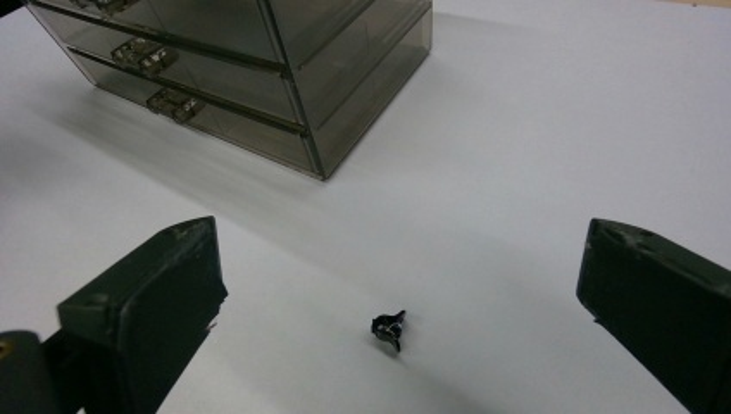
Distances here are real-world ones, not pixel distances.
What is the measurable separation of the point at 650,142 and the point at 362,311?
0.173 metres

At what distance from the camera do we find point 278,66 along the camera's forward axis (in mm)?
154

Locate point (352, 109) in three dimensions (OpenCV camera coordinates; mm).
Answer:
(-7, -52, 202)

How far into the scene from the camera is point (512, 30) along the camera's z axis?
26.9 centimetres

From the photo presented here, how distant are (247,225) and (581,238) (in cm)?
16.2

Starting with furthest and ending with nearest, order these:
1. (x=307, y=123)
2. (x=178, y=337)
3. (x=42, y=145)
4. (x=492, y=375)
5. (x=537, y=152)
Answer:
(x=42, y=145) → (x=537, y=152) → (x=307, y=123) → (x=492, y=375) → (x=178, y=337)

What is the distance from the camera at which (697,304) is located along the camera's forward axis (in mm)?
63

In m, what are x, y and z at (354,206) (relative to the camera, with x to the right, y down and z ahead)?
(-0.005, 0.000, 0.195)

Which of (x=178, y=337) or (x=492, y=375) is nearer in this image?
(x=178, y=337)

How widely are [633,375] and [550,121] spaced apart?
0.134 m

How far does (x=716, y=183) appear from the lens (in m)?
0.175

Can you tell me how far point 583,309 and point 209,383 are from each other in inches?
6.07

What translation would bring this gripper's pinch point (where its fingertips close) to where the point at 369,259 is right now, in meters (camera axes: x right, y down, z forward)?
(-0.007, 0.018, 0.063)

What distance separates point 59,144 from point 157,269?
0.888ft

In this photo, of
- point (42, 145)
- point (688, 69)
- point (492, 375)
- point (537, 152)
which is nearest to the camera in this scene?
point (492, 375)

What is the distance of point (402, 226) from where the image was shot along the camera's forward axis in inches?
7.24

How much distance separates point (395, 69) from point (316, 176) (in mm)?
84

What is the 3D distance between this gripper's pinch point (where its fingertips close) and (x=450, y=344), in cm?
6.5

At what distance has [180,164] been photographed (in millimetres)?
231

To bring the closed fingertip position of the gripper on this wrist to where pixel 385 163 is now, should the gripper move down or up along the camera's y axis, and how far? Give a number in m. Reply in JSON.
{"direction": "up", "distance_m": 0.031}

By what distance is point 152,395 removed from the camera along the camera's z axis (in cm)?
6.3

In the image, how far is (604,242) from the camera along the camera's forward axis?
0.264ft

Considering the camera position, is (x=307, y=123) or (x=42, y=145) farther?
(x=42, y=145)

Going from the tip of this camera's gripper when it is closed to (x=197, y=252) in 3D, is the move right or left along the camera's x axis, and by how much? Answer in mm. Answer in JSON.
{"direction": "left", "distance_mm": 42}

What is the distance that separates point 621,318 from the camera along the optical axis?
78 millimetres

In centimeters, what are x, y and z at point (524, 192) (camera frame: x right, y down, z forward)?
(8.0, -0.7, 18.6)

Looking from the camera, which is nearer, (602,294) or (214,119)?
(602,294)
